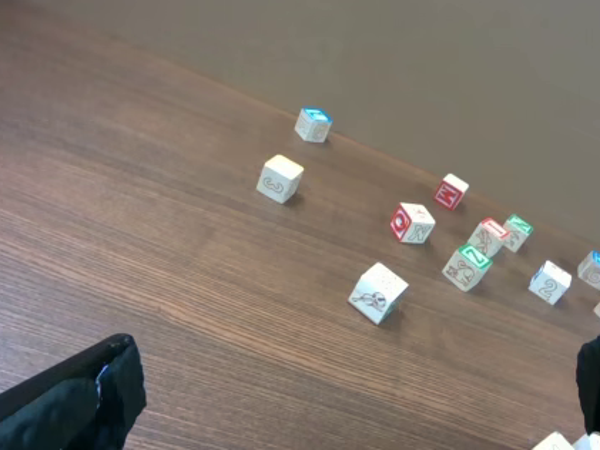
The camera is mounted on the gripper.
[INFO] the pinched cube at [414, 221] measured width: 4.0cm.
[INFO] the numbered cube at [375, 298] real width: 3.3cm.
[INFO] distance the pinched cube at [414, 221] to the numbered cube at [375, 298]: 12.3cm.
